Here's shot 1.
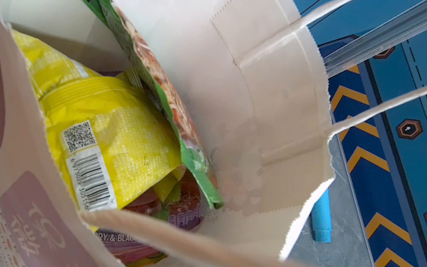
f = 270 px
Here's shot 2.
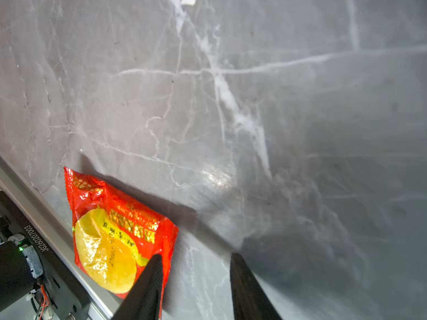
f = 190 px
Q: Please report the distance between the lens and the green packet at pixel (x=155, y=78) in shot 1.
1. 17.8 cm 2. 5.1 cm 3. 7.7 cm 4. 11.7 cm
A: 1
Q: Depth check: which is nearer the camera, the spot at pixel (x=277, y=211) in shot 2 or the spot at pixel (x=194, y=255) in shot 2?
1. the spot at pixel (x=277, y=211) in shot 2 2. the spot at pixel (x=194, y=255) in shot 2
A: 1
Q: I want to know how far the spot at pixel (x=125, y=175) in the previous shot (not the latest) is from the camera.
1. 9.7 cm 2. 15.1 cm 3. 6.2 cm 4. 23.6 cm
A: 2
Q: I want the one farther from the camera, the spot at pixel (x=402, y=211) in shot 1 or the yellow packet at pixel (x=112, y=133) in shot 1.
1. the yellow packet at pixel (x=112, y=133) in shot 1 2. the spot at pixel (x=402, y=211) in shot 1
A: 2
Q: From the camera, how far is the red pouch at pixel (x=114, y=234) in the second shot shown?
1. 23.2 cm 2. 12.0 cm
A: 2
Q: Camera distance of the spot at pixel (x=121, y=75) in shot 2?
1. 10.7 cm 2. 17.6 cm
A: 1
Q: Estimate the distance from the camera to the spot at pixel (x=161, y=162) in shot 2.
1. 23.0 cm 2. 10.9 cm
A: 2
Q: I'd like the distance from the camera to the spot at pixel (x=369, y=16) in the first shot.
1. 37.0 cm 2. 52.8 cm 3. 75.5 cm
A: 3
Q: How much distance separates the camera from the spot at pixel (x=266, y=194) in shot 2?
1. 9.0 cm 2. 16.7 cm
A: 1
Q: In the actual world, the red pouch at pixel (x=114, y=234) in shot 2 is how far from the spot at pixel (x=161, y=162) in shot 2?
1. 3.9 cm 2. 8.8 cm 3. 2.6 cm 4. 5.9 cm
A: 4
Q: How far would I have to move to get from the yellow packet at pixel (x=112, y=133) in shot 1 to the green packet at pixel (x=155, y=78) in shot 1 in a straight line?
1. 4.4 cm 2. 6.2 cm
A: 1
